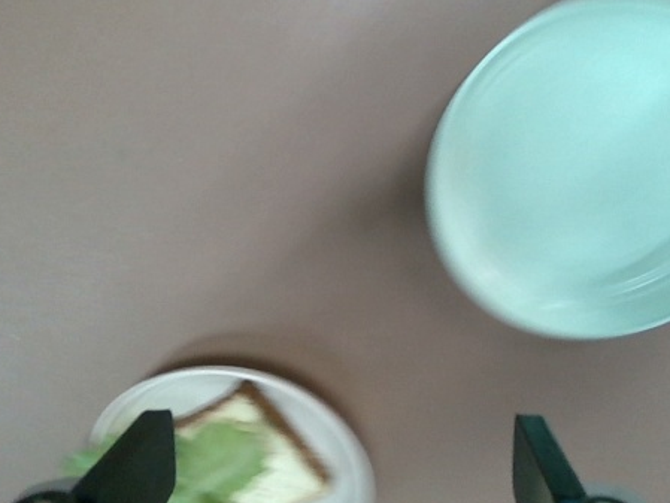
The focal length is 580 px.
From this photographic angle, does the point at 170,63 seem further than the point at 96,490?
Yes

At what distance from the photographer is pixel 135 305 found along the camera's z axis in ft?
1.342

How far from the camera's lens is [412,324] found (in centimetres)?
38.7

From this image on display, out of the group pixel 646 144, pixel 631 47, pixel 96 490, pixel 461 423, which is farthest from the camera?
pixel 461 423

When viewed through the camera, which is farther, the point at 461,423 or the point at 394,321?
the point at 461,423

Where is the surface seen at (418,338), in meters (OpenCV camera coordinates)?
(0.057, 0.058, 0.391)

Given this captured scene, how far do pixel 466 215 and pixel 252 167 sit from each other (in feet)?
0.435

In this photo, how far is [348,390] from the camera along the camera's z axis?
1.367 ft

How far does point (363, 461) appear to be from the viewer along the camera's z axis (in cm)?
44.1

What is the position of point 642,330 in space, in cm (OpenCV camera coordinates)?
(19.0, 4.9, 34.4)

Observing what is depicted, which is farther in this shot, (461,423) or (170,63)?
(461,423)

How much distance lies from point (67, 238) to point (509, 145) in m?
0.288

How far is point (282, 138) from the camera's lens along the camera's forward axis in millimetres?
346

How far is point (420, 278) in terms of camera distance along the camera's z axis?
1.221ft

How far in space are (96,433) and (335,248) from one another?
0.745ft

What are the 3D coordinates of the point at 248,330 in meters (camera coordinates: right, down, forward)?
(-0.058, 0.054, 0.406)

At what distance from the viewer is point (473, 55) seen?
31.1 centimetres

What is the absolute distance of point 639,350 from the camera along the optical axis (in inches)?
14.73

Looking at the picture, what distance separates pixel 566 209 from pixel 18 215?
34.8cm

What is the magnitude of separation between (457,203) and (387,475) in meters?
0.229

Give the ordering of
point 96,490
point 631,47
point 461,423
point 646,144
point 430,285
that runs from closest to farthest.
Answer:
point 96,490 < point 631,47 < point 646,144 < point 430,285 < point 461,423

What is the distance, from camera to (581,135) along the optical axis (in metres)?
0.316

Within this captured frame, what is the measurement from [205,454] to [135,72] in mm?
269
